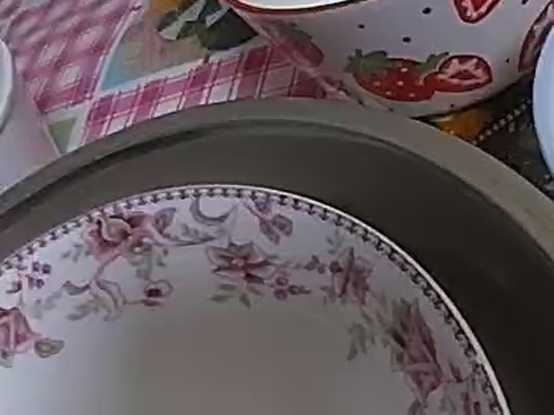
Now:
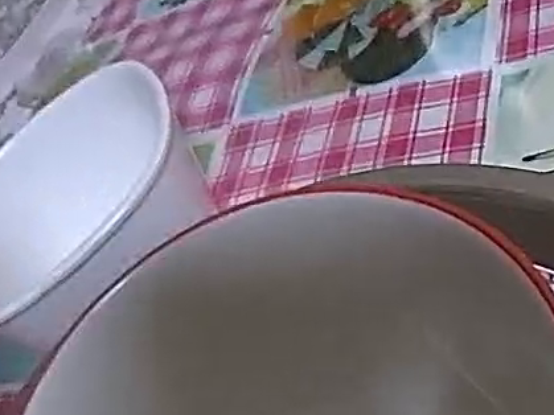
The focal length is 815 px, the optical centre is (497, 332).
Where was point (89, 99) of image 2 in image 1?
out of view
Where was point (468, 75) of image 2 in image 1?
hidden
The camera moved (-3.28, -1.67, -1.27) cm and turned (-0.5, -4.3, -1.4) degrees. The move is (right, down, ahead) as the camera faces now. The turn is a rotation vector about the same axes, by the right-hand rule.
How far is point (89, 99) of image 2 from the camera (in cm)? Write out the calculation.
Match in image 1: out of view, so can't triangulate
Estimated depth ≈ 29.2 cm
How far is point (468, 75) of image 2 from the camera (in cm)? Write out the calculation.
Match in image 1: hidden, so can't triangulate
Estimated depth ≈ 30.5 cm
